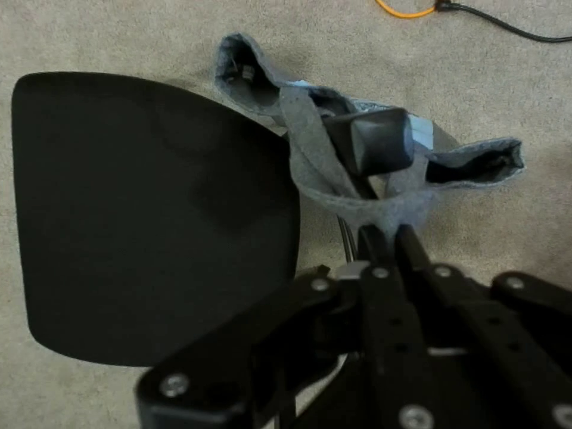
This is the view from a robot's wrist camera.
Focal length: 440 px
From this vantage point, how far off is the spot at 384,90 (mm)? 1002
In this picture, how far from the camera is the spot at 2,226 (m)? 1.244
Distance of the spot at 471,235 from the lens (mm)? 1054
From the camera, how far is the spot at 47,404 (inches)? 54.4
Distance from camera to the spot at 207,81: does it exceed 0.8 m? Yes
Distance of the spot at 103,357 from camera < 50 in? Yes
